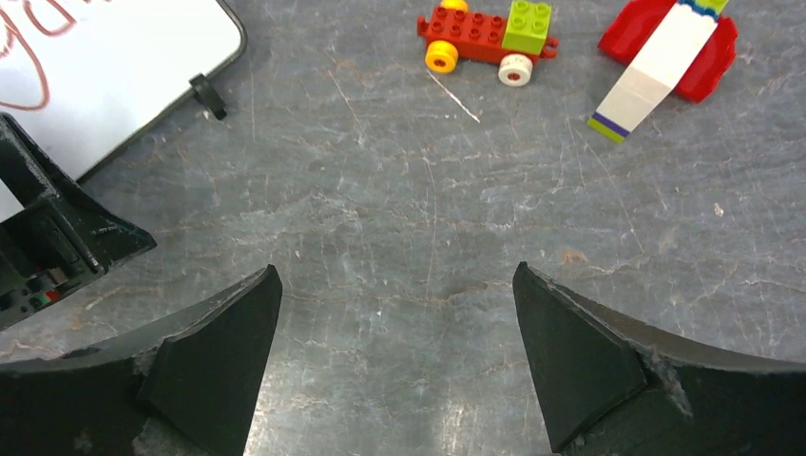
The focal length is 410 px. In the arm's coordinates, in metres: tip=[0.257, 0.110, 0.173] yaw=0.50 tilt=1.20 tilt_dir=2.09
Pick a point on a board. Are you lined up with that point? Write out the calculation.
Board: at (105, 57)
Spot straight below the gripper: (410, 319)
Gap right in the image: about -0.230 m
Gap up in the image: about 0.190 m
Image right, in the arm's axes = (cos(yaw), sin(yaw)) = (cos(0.50), sin(0.50)) = (0.878, 0.479)
Image up, in the arm's axes = (-sin(yaw), cos(yaw)) = (-0.479, 0.878)
Move = gap right * image right + gap up * image up = -0.230 * (0.878, 0.479) + 0.190 * (-0.479, 0.878) = (-0.293, 0.057) m
Target = tip + move = (0.257, 0.110) + (-0.293, 0.057) = (-0.036, 0.167) m
Distance to move = sqrt((-0.293)^2 + 0.057^2) = 0.298 m
Lined up (within 0.02 m)? 0.298 >= 0.02, so no
